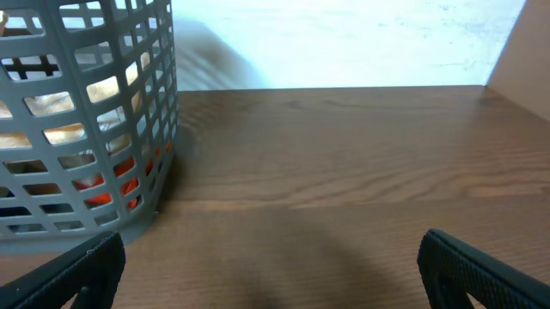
The camera sees pixel column 434, row 239 at a depth of 0.08 meters.
Pixel column 514, row 160 has a depth from the camera of 0.41 meters.
The camera depth at the container at column 82, row 112 is 0.18 meters.
The distance between the lens and pixel column 432, row 75 is 0.62 meters.
From the lens, pixel column 230, row 221 is about 0.31 meters away.
Ranking pixel column 394, row 293 and pixel column 381, row 118 by depth, the farther comes out as pixel column 381, row 118.
The camera sees pixel column 439, row 197 at a depth of 0.34 meters.
The estimated distance from the container at column 82, row 112 to pixel column 434, row 239 is 0.20 meters.
